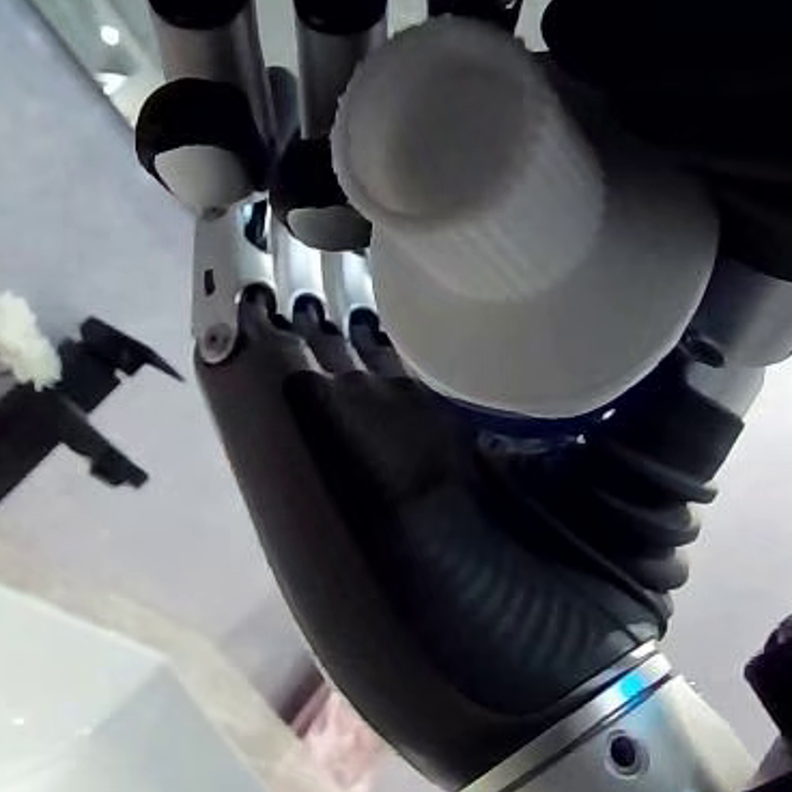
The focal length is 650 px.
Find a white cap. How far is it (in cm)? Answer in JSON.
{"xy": [519, 229], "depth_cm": 7.8}
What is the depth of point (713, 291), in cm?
9.1
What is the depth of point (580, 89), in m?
0.08
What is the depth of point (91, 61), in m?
0.45
